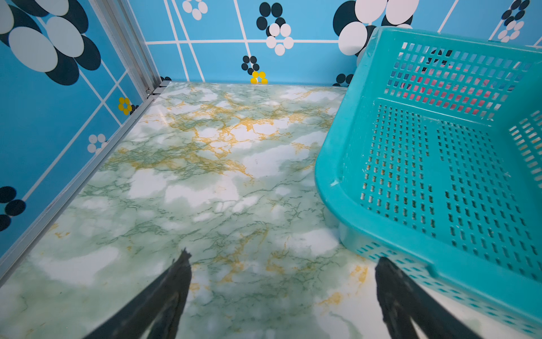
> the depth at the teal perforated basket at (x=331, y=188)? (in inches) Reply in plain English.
About 4.6 inches from the camera.
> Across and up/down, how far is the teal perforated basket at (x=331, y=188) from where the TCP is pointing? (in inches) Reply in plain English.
About 1.3 inches right and 0.8 inches up.
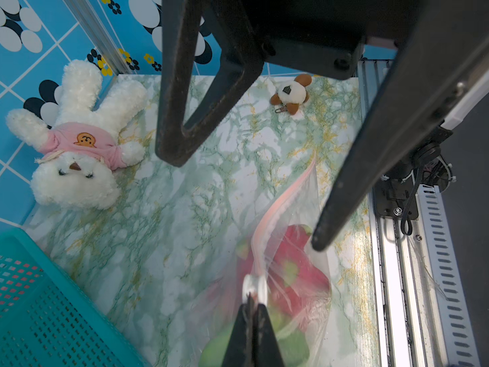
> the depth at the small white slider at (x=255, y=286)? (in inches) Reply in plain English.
About 4.0 inches from the camera.
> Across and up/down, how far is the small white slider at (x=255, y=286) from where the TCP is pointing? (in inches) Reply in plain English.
About 0.1 inches right and 0.2 inches up.
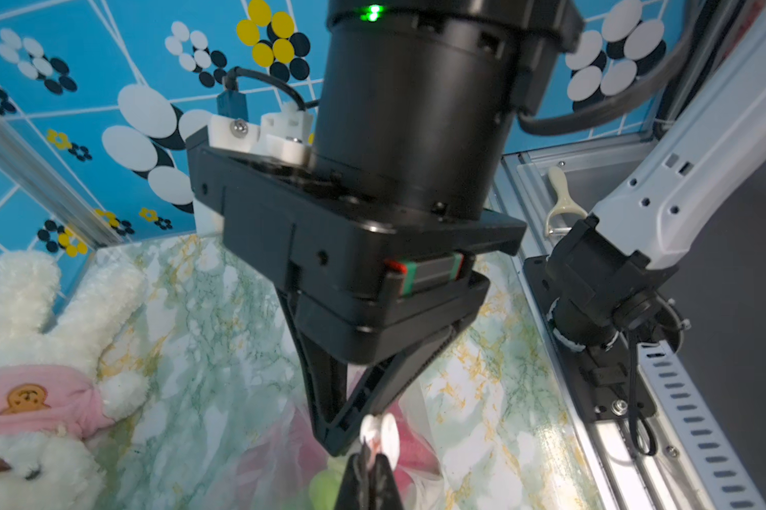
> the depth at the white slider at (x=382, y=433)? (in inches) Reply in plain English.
About 4.7 inches from the camera.
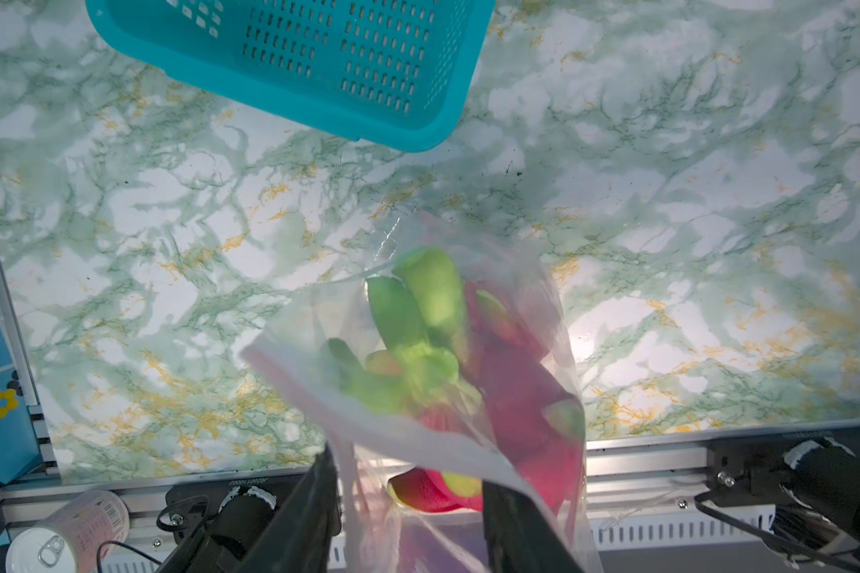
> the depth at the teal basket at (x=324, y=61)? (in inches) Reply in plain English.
About 12.3 inches from the camera.
